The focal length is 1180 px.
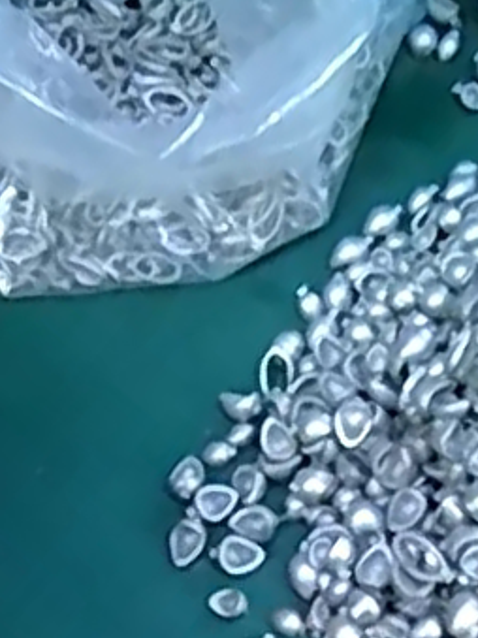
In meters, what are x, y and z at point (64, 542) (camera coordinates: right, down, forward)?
(-0.052, 0.067, 0.347)

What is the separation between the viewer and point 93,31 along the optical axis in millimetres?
390

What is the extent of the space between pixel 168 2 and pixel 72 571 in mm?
188

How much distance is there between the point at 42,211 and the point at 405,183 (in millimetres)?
116

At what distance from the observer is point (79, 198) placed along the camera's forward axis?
36.3cm

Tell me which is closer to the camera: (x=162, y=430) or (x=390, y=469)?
(x=390, y=469)

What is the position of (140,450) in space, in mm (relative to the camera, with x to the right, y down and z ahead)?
(-30, 39, 350)

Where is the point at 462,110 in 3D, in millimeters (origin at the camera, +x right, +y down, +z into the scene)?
(74, -69, 397)

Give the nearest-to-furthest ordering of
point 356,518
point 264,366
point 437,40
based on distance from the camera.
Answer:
point 356,518
point 264,366
point 437,40

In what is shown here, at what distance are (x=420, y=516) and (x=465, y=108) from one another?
0.497 feet

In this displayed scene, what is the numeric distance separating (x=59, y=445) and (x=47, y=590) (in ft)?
0.14

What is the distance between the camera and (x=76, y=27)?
389 mm

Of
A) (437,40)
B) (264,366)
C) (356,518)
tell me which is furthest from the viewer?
(437,40)

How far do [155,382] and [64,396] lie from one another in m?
0.03

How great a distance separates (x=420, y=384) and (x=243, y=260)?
78mm

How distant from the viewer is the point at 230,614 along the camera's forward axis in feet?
1.02

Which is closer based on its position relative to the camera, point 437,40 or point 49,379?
point 49,379

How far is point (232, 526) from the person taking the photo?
32.3 cm

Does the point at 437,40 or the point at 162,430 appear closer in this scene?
the point at 162,430

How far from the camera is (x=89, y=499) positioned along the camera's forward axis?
350 millimetres

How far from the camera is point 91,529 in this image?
0.35 m

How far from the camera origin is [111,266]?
0.37 metres

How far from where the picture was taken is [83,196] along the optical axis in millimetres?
363
